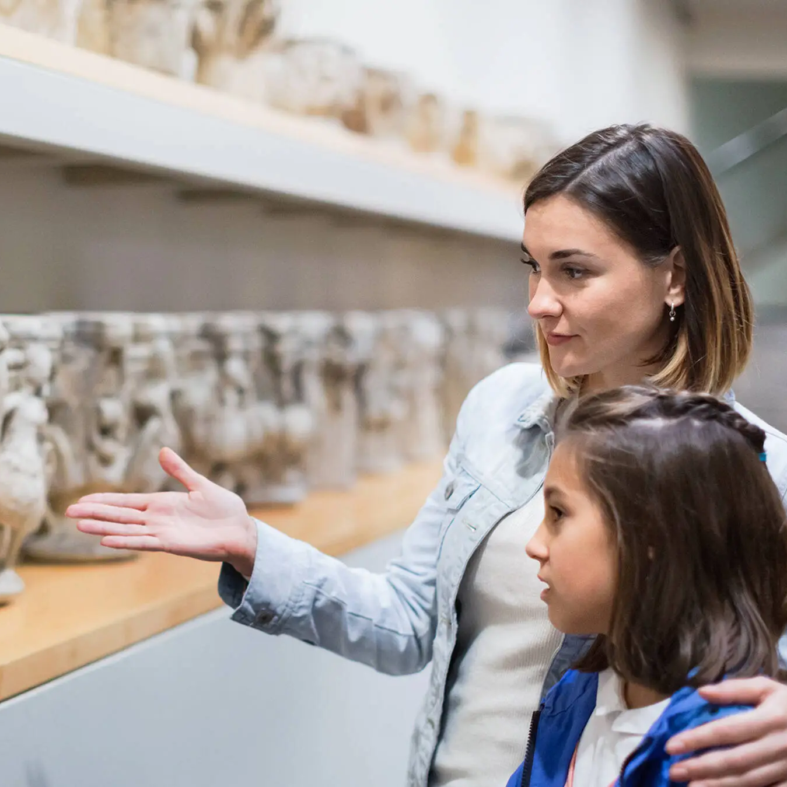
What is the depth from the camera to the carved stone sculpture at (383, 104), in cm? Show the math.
Edges: (391, 71), (370, 137)
Physical size across the line of sight ~ 21.7 cm
Size in the image = sqrt((391 - 370)**2 + (137 - 71)**2) = 69 px
Focal length ~ 1370 px
Distance from the camera = focal length * physical size / size in the image = 1370 * 21.7 / 69 = 430.9 cm
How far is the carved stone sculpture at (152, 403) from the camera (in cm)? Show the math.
Edges: (159, 314), (150, 492)
Physical size across the line of sight ~ 37.1 cm
Size in the image = sqrt((159 - 150)**2 + (492 - 314)**2) = 178 px
Distance from the camera = focal length * physical size / size in the image = 1370 * 37.1 / 178 = 285.5 cm
